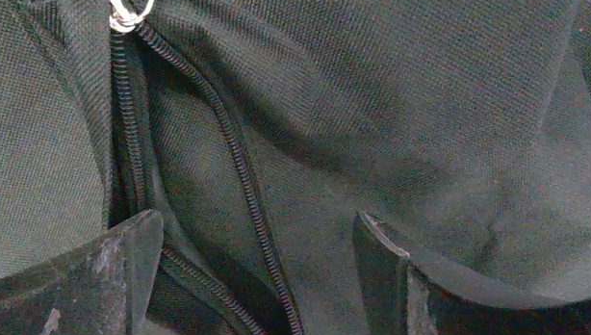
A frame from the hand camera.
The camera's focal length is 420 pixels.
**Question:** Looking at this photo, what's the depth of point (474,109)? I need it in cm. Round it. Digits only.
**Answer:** 14

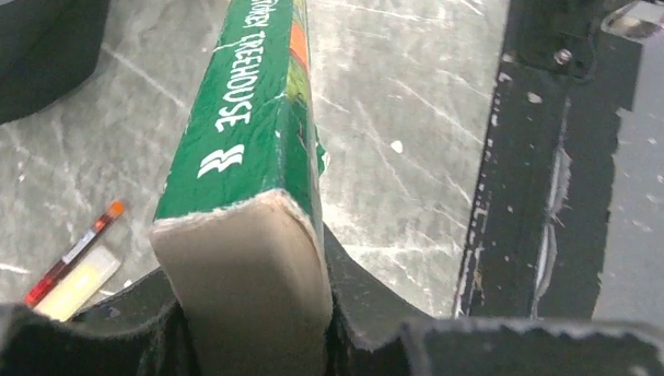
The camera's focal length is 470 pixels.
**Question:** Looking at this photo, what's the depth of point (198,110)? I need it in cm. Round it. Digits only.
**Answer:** 9

